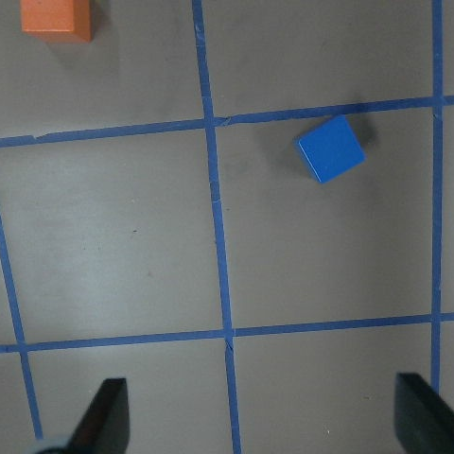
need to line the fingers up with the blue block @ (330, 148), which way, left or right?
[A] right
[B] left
[A] right
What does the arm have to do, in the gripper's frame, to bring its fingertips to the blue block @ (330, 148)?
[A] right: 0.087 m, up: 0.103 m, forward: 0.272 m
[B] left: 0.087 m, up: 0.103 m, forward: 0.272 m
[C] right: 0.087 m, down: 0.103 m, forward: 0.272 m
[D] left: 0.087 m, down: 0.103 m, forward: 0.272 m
[A] right: 0.087 m, up: 0.103 m, forward: 0.272 m
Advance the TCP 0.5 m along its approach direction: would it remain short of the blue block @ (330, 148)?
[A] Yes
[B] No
[B] No
